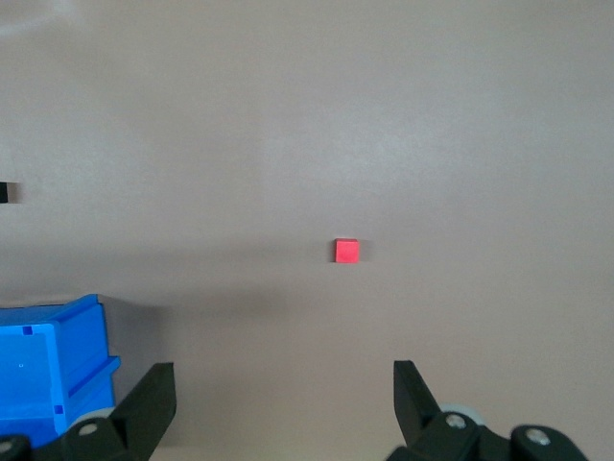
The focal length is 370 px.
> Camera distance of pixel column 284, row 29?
Pixel column 284, row 29 sits about 23.4 in away.
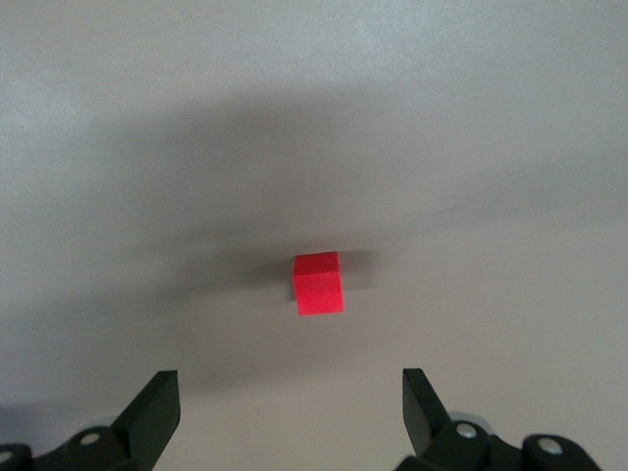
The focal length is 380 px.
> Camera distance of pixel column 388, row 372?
Pixel column 388, row 372 sits about 14.1 in away.
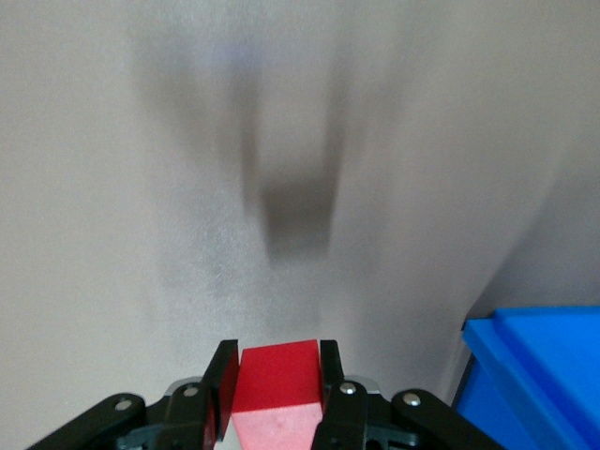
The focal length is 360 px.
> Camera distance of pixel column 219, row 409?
Pixel column 219, row 409 sits about 4.9 in away.
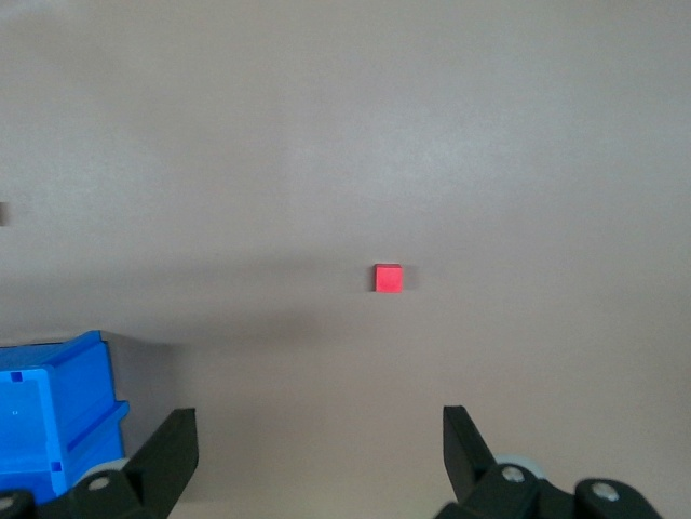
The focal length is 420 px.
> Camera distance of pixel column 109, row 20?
Pixel column 109, row 20 sits about 22.3 in away.
